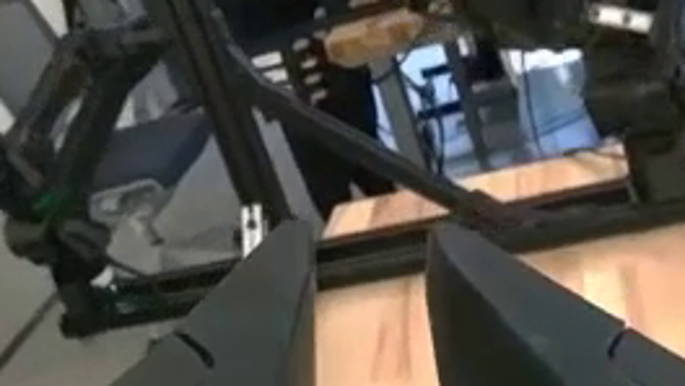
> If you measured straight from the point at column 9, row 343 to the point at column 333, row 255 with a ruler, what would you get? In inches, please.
95.4
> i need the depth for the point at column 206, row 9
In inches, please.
29.6
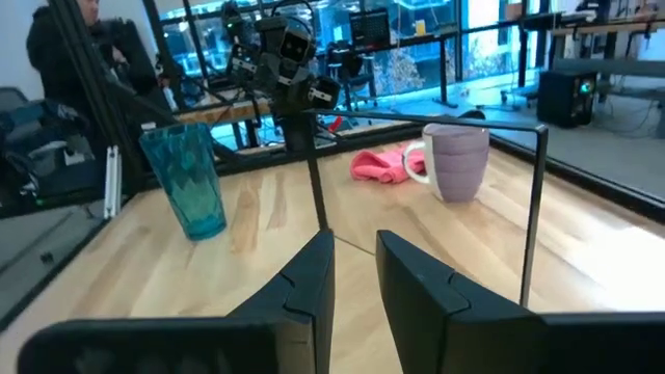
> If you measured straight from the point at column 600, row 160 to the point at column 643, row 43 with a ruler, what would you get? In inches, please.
52.5
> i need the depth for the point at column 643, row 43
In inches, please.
116.3
